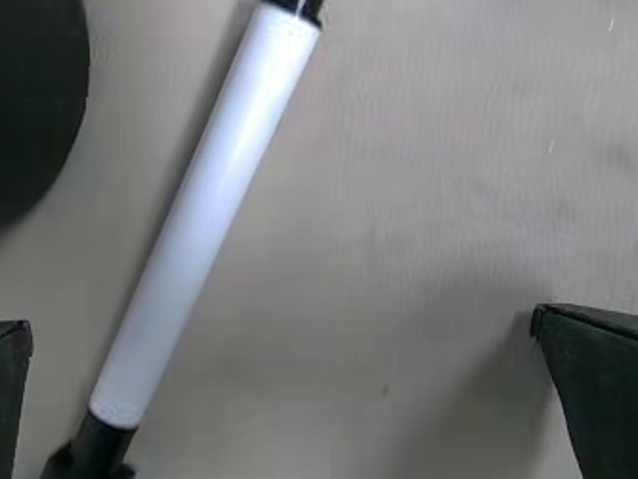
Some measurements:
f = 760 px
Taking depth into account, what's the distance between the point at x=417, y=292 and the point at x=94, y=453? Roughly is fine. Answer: From the point at x=417, y=292 to the point at x=94, y=453 it is 5 cm.
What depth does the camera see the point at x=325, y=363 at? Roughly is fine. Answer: The point at x=325, y=363 sits 11 cm from the camera.
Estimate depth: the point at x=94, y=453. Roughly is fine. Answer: The point at x=94, y=453 appears at a camera distance of 11 cm.
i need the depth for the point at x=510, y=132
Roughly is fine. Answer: The camera's distance to the point at x=510, y=132 comes out to 11 cm.
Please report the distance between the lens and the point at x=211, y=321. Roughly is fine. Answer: From where the picture was taken, the point at x=211, y=321 is about 11 cm away.
